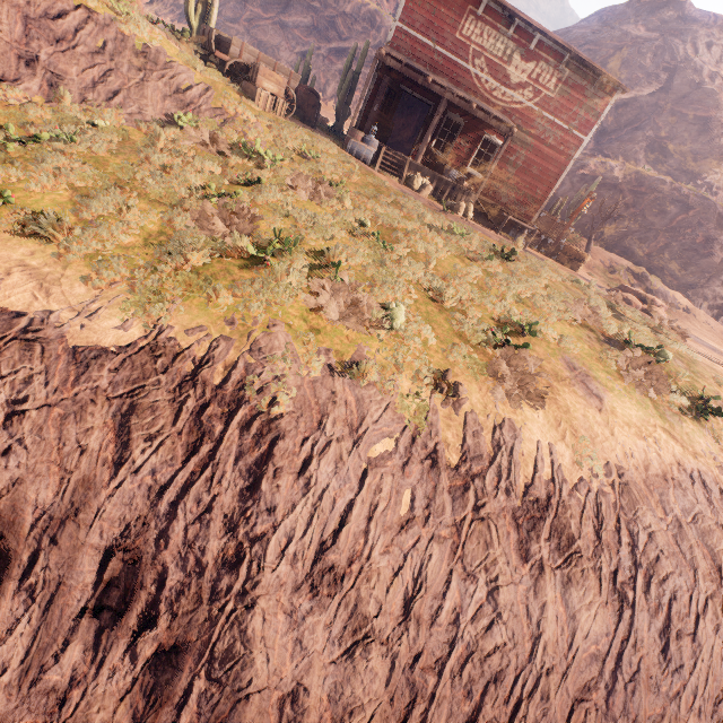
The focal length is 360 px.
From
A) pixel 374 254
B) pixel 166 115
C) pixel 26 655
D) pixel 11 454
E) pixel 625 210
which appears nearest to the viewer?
pixel 11 454

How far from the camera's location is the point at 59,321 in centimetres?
501

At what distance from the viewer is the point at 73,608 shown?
4.73 metres

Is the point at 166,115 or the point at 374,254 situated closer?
the point at 374,254

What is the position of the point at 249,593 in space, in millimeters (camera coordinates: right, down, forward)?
(-1471, 3038, 4730)

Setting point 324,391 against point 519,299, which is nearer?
point 324,391

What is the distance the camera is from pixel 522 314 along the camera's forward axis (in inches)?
355

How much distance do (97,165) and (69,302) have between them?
14.2ft

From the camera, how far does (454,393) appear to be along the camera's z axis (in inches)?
241

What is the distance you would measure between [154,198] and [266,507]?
669 cm

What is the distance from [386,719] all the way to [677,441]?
765 centimetres

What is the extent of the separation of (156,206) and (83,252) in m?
2.13

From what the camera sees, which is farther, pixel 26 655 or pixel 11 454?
pixel 26 655

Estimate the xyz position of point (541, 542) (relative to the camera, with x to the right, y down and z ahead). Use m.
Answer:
(2.72, 2.74, 5.46)

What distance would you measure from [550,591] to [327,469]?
3.77 metres

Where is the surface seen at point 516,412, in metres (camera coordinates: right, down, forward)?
(2.78, 0.92, 6.47)

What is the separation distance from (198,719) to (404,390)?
17.3 feet

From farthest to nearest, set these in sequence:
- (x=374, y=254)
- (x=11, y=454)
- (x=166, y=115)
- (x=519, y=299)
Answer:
(x=166, y=115)
(x=519, y=299)
(x=374, y=254)
(x=11, y=454)

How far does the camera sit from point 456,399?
243 inches

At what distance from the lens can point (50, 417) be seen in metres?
4.53

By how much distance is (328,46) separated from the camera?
38406 mm

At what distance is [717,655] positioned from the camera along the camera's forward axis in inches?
226

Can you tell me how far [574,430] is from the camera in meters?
6.75
